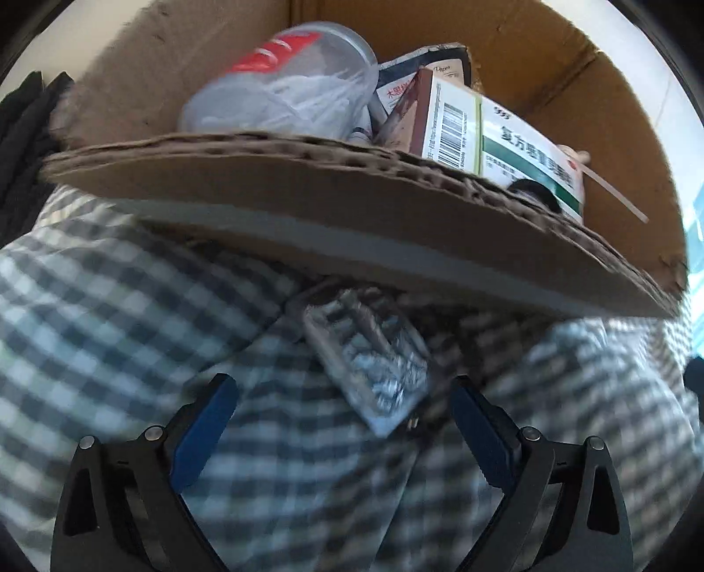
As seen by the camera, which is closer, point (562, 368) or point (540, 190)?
point (540, 190)

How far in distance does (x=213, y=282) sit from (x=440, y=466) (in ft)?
0.450

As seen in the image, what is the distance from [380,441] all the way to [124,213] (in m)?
0.159

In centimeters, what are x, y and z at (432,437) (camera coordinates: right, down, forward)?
(4.7, 7.3, 12.4)

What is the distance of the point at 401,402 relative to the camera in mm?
134

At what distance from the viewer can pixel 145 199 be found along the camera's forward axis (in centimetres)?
6.7

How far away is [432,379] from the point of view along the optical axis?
0.470 ft

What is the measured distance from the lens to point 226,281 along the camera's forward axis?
10.9 cm

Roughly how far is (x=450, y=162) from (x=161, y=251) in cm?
10.8

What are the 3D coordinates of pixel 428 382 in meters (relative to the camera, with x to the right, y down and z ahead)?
(0.048, 0.047, 0.142)

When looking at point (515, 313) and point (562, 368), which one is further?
point (515, 313)

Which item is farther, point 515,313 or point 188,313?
point 515,313

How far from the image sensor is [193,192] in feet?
0.204

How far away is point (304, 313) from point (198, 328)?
2.04 inches

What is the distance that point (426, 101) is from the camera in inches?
2.69

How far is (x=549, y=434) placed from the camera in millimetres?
89

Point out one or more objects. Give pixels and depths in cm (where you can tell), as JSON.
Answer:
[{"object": "silver foil pack", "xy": [370, 357], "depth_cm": 13.5}, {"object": "cardboard box", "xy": [308, 194]}]

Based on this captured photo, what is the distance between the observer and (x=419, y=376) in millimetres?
141
